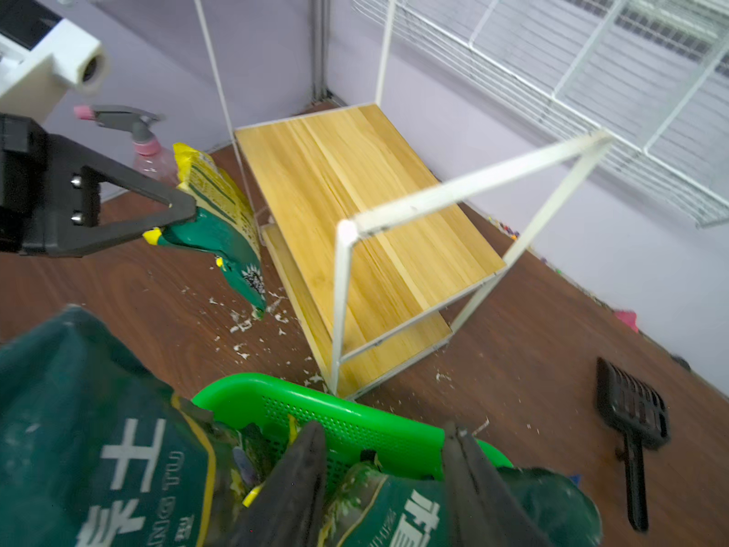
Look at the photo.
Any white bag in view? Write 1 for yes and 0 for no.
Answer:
0
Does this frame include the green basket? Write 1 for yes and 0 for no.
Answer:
1
